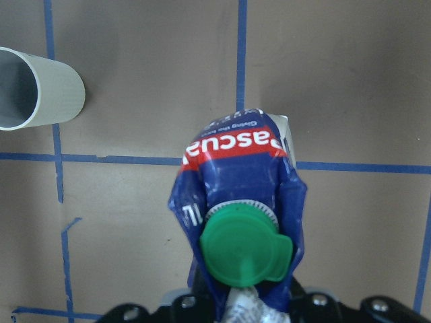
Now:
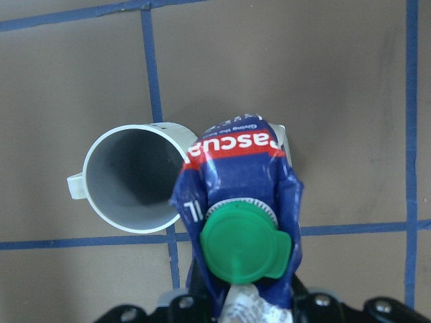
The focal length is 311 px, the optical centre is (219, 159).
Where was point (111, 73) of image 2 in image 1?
[17, 19]
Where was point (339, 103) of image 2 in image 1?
[187, 60]
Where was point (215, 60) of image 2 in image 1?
[96, 16]
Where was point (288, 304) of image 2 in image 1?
on the gripper
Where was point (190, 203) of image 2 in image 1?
moved
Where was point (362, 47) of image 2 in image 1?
[206, 16]
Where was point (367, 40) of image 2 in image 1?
[209, 11]
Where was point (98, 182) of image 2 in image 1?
out of view
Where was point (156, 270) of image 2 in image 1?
[45, 184]
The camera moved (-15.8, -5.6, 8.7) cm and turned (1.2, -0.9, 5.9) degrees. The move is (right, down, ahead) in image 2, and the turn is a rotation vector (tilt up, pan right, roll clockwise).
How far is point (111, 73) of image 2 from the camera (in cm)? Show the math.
Same point in image 1: (17, 19)
Lens distortion: small
Corrected for the turn = (17, 19) rotated by (-1.2, 0.9, -5.9) degrees = (13, 49)
Shift in x = 13 - 111 = -98 px
Pixels from centre = 13 - 219 = -206 px
Depth = (focal length · move right - pixels from centre · move ahead) / shift = (311 · (-15.8) - (-206) · 8.7) / (-98) = (-4913.8 - (-1792.2)) / (-98) = -3121.6 / (-98) = 31.9 cm
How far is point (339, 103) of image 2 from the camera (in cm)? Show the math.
Same point in image 1: (187, 60)
Lens distortion: small
Corrected for the turn = (187, 60) rotated by (-1.2, 0.9, -5.9) degrees = (183, 71)
Shift in x = 183 - 339 = -156 px
Pixels from centre = 183 - 219 = -36 px
Depth = (focal length · move right - pixels from centre · move ahead) / shift = (311 · (-15.8) - (-36) · 8.7) / (-156) = (-4913.8 - (-313.2)) / (-156) = -4600.6 / (-156) = 29.5 cm
